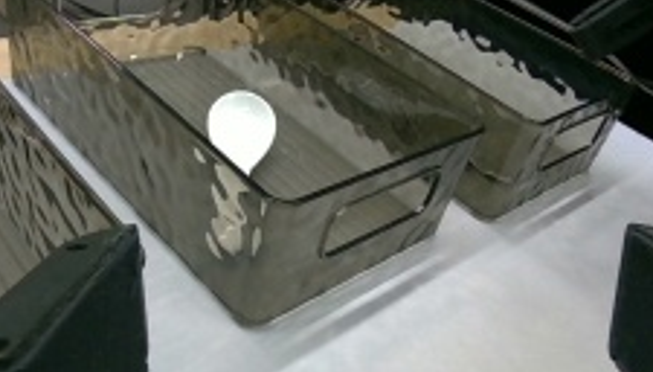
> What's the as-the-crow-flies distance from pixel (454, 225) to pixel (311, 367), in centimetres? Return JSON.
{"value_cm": 15.5}
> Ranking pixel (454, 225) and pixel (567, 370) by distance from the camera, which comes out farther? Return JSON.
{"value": "pixel (454, 225)"}
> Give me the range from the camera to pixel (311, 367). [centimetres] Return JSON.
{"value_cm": 28.0}
